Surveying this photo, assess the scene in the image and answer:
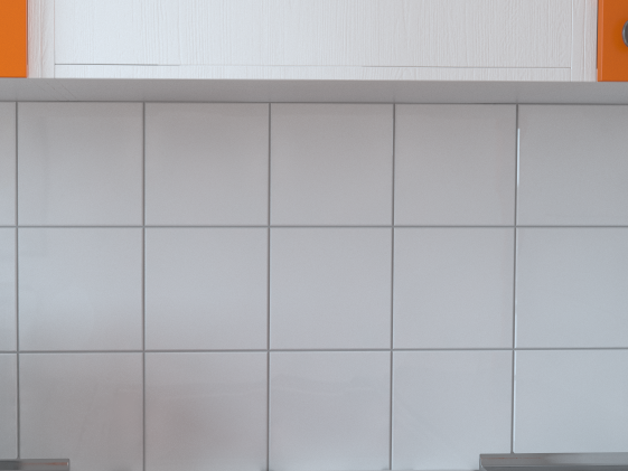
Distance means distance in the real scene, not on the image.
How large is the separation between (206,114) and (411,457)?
1.98ft

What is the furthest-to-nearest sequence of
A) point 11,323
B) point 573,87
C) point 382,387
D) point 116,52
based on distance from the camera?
point 382,387
point 11,323
point 573,87
point 116,52

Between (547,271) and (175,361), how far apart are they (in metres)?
0.58

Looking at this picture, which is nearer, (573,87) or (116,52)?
(116,52)

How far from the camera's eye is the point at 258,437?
150 cm

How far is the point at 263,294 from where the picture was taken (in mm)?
1488

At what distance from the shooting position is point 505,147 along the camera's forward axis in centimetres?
153

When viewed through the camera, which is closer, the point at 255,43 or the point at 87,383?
the point at 255,43

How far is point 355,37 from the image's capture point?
1.13 m

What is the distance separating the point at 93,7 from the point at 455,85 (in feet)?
1.45

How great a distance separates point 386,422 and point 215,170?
46 cm

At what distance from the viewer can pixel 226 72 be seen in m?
1.11

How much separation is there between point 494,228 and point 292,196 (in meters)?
0.31

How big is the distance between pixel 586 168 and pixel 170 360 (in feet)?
2.27

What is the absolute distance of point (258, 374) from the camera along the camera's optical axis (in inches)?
58.9

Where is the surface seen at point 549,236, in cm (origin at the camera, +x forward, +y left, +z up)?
(155, -35, 0)

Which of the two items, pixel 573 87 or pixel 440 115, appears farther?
pixel 440 115

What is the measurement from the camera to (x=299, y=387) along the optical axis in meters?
1.51

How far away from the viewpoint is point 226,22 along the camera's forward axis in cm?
111

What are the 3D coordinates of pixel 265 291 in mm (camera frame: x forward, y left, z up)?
(1489, 72, -84)

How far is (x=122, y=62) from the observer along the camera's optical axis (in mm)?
1096

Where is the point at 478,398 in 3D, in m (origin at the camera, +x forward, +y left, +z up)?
(1.55, -0.25, -0.25)

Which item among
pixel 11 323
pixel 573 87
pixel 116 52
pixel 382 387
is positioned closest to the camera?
pixel 116 52
